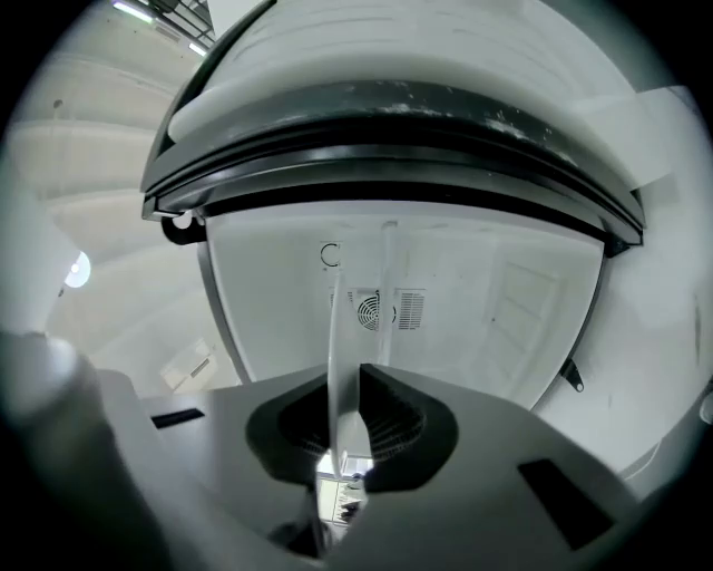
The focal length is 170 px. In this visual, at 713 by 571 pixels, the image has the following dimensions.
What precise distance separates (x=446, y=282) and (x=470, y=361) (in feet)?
0.819

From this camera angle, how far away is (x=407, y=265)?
1.052ft

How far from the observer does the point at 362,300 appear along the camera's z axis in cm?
33.9

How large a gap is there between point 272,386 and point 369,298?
0.278 m

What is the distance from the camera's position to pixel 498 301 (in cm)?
31.0

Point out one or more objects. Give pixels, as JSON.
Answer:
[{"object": "thin white sheet", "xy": [339, 334]}]

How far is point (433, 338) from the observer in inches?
14.42

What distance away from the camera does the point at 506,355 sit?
0.276 m

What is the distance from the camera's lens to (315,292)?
1.105ft

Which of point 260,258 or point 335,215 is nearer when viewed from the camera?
point 335,215

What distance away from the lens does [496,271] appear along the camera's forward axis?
11.92 inches

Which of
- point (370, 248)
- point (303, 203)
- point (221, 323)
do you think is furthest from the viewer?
point (370, 248)

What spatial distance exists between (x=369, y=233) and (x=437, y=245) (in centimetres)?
13.4

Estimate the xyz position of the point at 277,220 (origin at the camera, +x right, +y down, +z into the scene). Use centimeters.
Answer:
(-5.7, -4.4, 11.0)

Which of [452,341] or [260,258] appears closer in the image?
[260,258]

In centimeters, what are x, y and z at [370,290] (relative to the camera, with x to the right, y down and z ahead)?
(2.6, 1.6, 33.2)

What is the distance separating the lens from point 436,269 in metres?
0.318

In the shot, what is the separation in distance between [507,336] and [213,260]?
1.621 feet
